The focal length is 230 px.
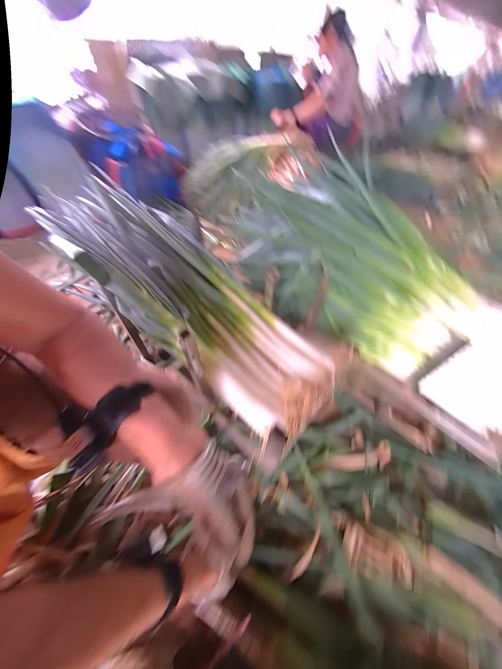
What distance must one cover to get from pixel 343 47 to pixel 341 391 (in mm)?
1857

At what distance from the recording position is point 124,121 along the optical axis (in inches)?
51.25

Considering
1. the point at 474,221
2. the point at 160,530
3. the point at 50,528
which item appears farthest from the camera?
the point at 474,221

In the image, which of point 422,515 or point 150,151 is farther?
point 150,151

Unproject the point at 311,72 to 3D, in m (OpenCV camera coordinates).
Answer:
(0.383, -1.669, 1.462)

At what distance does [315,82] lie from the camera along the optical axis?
147.8 cm

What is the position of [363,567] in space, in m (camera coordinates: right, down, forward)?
(0.247, 0.511, 0.503)

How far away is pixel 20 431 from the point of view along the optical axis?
292 mm

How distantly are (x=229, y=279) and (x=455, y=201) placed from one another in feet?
7.319

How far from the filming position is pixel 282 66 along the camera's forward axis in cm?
178.4

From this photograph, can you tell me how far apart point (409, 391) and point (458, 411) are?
0.335 ft

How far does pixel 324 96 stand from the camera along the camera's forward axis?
1.481m

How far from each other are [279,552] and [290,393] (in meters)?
0.348

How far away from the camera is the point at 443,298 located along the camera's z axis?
0.506 meters

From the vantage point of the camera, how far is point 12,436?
29.2 centimetres

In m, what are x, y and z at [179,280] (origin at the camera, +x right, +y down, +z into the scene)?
(-0.187, -0.141, 0.598)

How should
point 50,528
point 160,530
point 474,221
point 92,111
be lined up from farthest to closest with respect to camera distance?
point 474,221 → point 92,111 → point 50,528 → point 160,530

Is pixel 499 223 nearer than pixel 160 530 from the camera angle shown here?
No

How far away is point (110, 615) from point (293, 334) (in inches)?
21.24

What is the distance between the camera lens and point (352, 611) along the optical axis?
45.4cm

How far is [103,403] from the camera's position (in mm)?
248

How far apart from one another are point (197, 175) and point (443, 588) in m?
2.023

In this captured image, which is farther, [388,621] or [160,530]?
[388,621]
